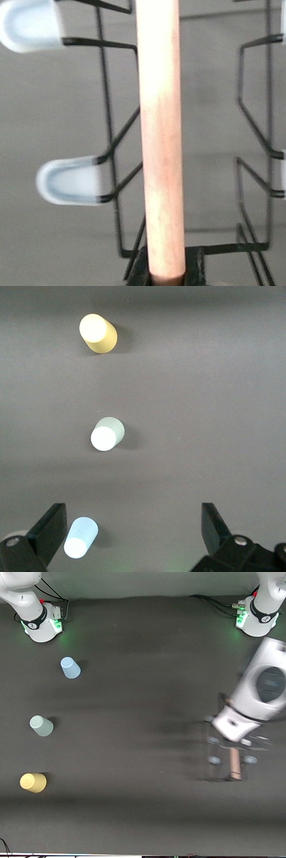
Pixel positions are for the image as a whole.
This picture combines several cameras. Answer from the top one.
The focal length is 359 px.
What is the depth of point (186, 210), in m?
0.42
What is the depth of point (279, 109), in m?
0.38
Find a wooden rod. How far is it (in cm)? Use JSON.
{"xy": [157, 108], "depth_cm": 11.7}
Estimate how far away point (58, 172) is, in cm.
14.7
